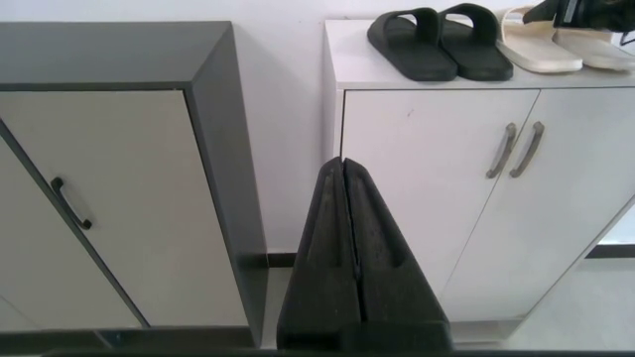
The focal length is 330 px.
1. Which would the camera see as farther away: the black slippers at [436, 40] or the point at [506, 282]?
The point at [506, 282].
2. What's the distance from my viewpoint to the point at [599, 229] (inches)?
20.0 inches.
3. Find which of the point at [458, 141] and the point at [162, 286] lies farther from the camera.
The point at [162, 286].
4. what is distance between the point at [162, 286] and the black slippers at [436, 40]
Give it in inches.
23.2 inches.
